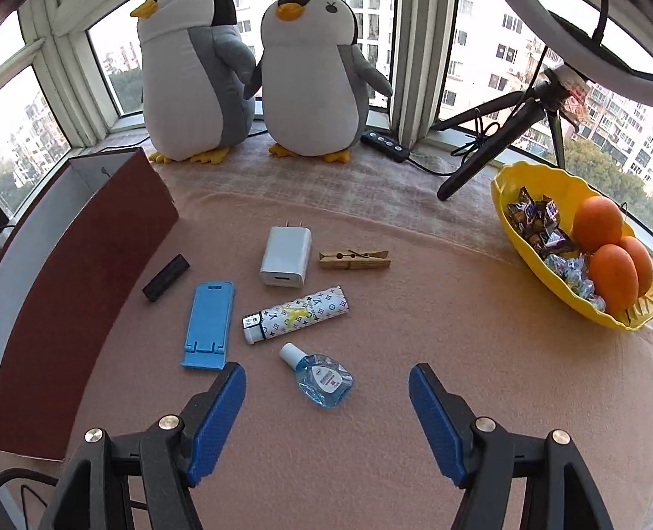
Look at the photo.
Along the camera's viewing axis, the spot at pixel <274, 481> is 5.9 in out.
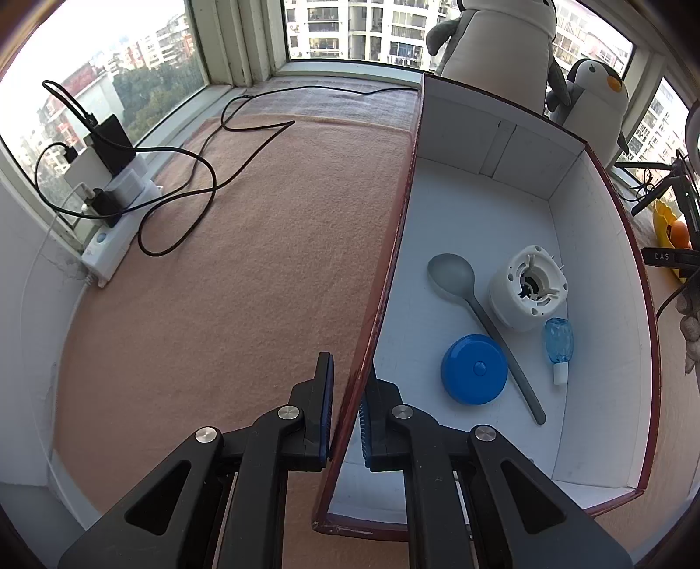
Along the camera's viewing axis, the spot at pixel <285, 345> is 7.2 in out.
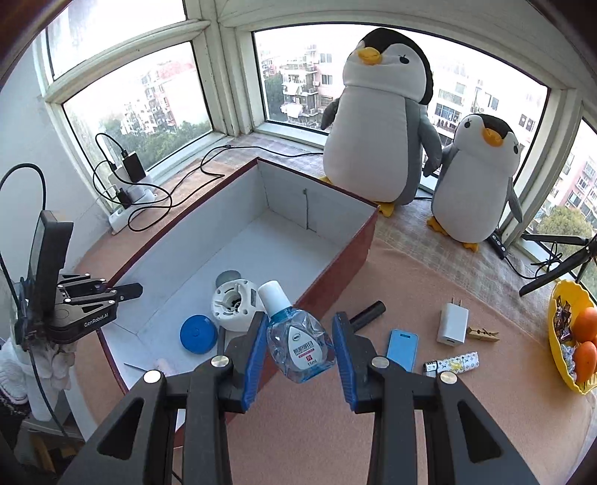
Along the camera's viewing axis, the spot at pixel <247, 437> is 7.7 in out.
